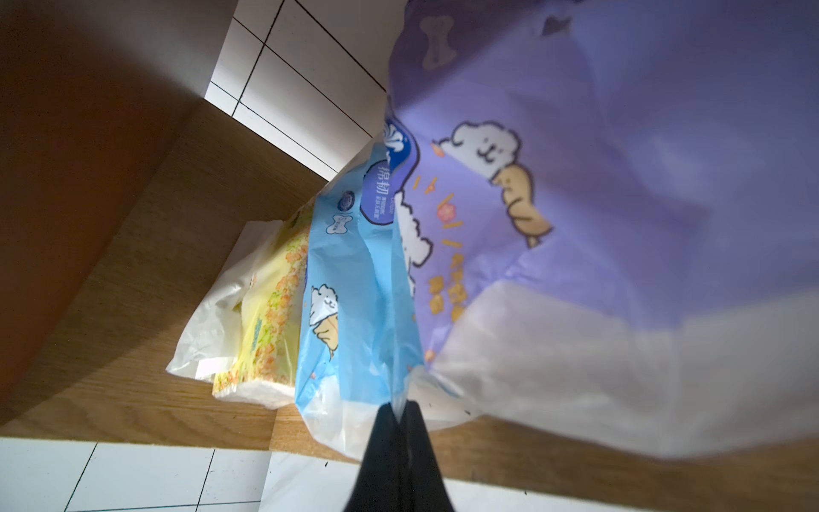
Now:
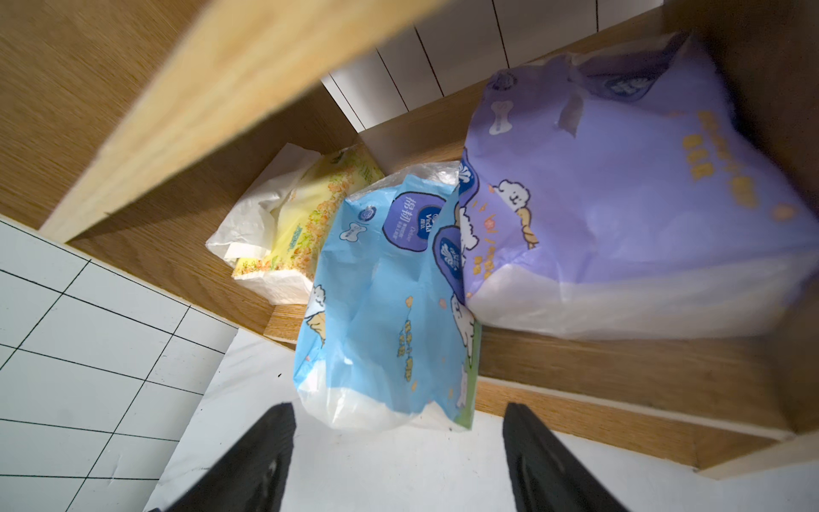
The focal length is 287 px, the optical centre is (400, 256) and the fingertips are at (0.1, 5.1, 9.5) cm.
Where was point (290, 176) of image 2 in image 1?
[250, 259]
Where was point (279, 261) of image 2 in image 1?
[244, 369]
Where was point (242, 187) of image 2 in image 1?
[205, 287]
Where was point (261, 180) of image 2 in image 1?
[221, 273]
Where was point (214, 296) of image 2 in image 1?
[196, 426]
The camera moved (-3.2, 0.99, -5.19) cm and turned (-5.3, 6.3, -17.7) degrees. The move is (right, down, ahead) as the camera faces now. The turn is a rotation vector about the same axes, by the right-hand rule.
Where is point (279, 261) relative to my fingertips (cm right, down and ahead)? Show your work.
In image 1: (244, 369)
Lens distortion: small
With the camera's turn undone = (244, 369) rotated by (5.3, -6.3, 17.7) degrees = (180, 287)
Parallax in x = 180 - 279 = -99 px
Pixels from centre = 180 - 400 = -220 px
Depth = (focal length · move right - pixels from centre · move ahead) / parallax = (287 · (-3.2) - (-220) · (-5.19)) / (-99) = (-918.4 - 1141.8) / (-99) = -2060.2 / (-99) = 20.8 cm
Right of the camera = (x - centre x) · depth / focal length = (279 - 400) · 20.8 / 287 = -8.8 cm
Down from the camera = (y - centre y) · depth / focal length = (261 - 256) · 20.8 / 287 = 0.4 cm
From the fingertips = (right, down, depth) - fingertips = (-8.8, 0.4, 20.8) - (0.1, 5.1, 9.5) = (-8.9, -4.7, 11.3) cm
Between the fingers? no
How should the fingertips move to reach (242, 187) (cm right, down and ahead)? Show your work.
In image 1: (205, 287)
Lens distortion: small
With the camera's turn undone = (205, 287) rotated by (5.3, -6.3, 17.7) degrees = (158, 191)
Parallax in x = 158 - 242 = -84 px
Pixels from centre = 158 - 400 = -242 px
Depth = (focal length · move right - pixels from centre · move ahead) / parallax = (287 · (-3.2) - (-242) · (-5.19)) / (-84) = (-918.4 - 1255.98) / (-84) = -2174.38 / (-84) = 25.9 cm
Right of the camera ≈ -14.2 cm
Down from the camera ≈ -5.9 cm
From the fingertips = (right, down, depth) - fingertips = (-14.2, -5.9, 25.9) - (0.1, 5.1, 9.5) = (-14.3, -11.0, 16.4) cm
Between the fingers? no
